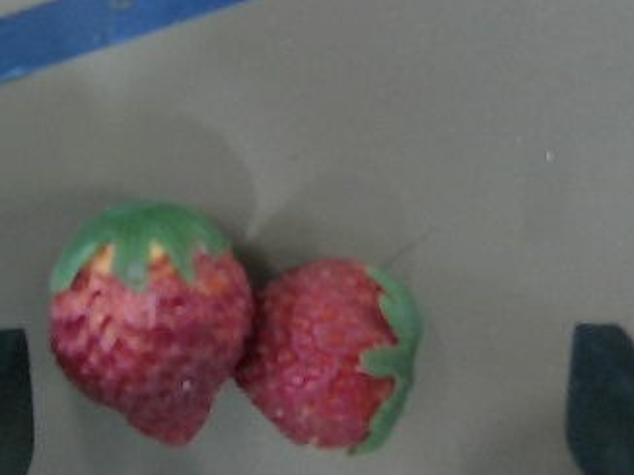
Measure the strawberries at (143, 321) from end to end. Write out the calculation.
Physical size ~ 3.2 cm
Endpoints: (93, 398), (208, 222)
Apparent size = sqrt((208 - 93)**2 + (398 - 222)**2) = 210 px
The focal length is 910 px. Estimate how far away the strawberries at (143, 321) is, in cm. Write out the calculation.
Distance = focal length * physical size / apparent size = 910 * 3.2 / 210 = 13.9 cm
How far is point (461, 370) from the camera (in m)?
0.178
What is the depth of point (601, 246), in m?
0.173
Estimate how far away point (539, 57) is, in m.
0.158
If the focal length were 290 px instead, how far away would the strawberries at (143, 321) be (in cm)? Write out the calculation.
Distance = focal length * physical size / apparent size = 290 * 3.2 / 210 = 4.4 cm
